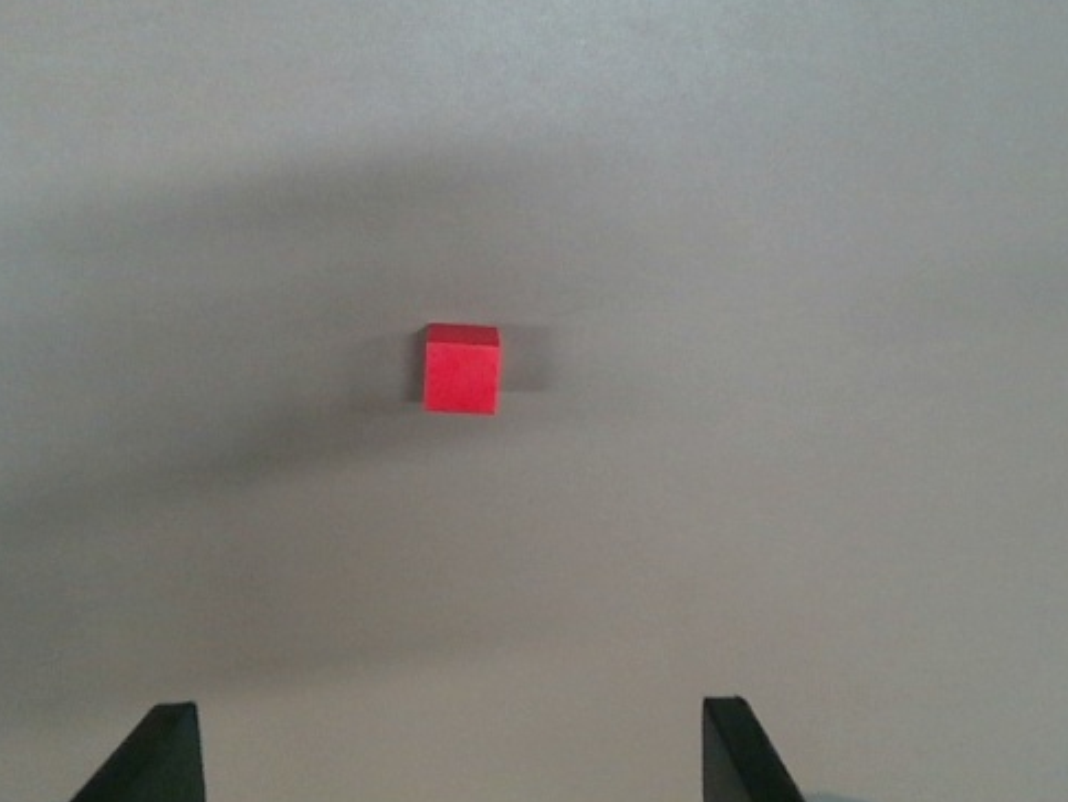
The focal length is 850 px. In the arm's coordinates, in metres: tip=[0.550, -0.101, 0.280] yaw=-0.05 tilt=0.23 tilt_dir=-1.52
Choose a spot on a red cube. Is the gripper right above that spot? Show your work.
Red cube: at (458, 370)
Going straight down, the gripper lands at: (468, 353)
Gap right in the image ≈ -0.006 m
Gap up in the image ≈ -0.007 m
Image right, in the arm's axes = (cos(yaw), sin(yaw)) = (cos(-0.05), sin(-0.05)) = (0.999, -0.050)
Image up, in the arm's axes = (-sin(yaw), cos(yaw)) = (0.050, 0.999)
Move = gap right × image right + gap up × image up = -0.006 × (0.999, -0.050) + (-0.007) × (0.050, 0.999) = (-0.006, -0.007) m
Goal = tip + move = (0.550, -0.101) + (-0.006, -0.007) = (0.544, -0.108) m
Distance to move = √((-0.006)² + (-0.007)²) = 0.009 m
Lined up (within 0.02 m)? 0.009 < 0.02, so yes
